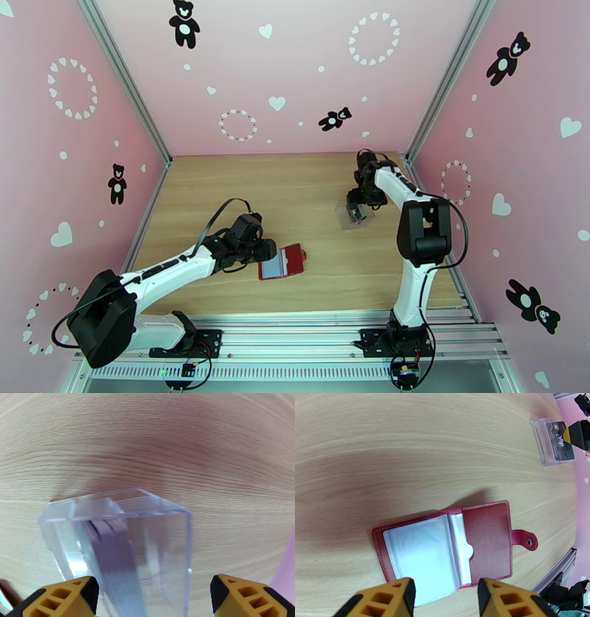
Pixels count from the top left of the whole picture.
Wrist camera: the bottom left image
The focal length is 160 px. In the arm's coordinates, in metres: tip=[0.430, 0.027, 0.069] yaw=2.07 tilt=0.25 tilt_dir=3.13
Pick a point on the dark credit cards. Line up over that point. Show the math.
Dark credit cards: at (110, 552)
Going straight down, the gripper lands at: (147, 543)
Offset right in the picture ≈ -0.025 m
Offset up in the picture ≈ 0.026 m (measured in the arm's xy plane; from this camera angle, the point appears below the landing spot)
Picture right, in the arm's axes = (cos(yaw), sin(yaw)) = (cos(2.07), sin(2.07)) = (-0.479, 0.878)
Picture up, in the arm's axes = (-sin(yaw), cos(yaw)) = (-0.878, -0.479)
Move = offset right · picture right + offset up · picture up = -0.025 · (-0.479, 0.878) + 0.026 · (-0.878, -0.479) = (-0.011, -0.034) m
New position = tip + move = (0.430, 0.027) + (-0.011, -0.034) = (0.419, -0.007) m
Length of the move = √((-0.011)² + (-0.034)²) = 0.036 m
Lined up to begin with (within 0.02 m)? 0.036 ≥ 0.02, so no
